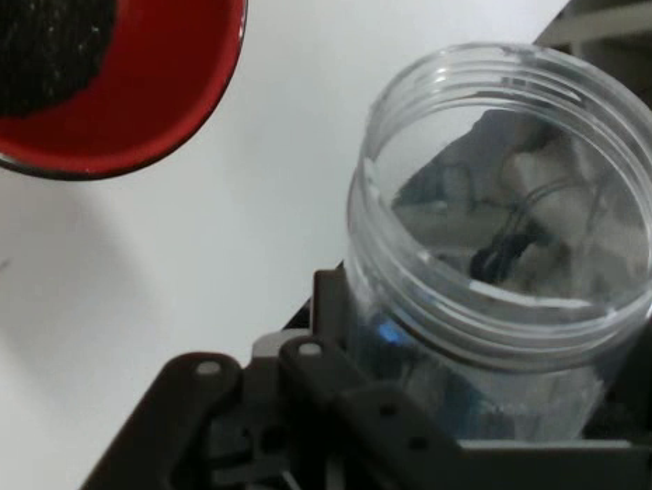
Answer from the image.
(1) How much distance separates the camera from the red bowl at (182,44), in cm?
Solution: Around 33.8 cm
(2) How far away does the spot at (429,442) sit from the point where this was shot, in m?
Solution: Around 0.112 m
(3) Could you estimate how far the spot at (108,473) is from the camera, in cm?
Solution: Around 11.5 cm
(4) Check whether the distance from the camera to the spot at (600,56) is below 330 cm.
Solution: Yep
